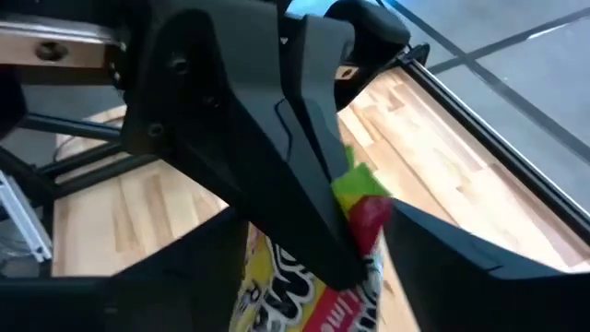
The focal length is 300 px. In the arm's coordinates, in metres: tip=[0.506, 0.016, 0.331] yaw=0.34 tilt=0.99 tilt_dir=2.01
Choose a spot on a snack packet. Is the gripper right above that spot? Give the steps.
Snack packet: pixel (313, 295)
Where the gripper would land: (322, 215)
Error right in the image ≈ -0.004 m
Error up in the image ≈ -0.028 m
Image right, in the arm's axes = (cos(yaw), sin(yaw)) = (cos(0.34), sin(0.34)) = (0.943, 0.333)
Image up, in the arm's axes = (-sin(yaw), cos(yaw)) = (-0.333, 0.943)
Move = error right * image right + error up * image up = -0.004 * (0.943, 0.333) + (-0.028) * (-0.333, 0.943) = (0.006, -0.028) m
Target = tip + move = (0.506, 0.016) + (0.006, -0.028) = (0.512, -0.012) m
Distance to move = sqrt(0.006^2 + (-0.028)^2) = 0.029 m
Lined up (within 0.02 m)? 0.029 >= 0.02, so no
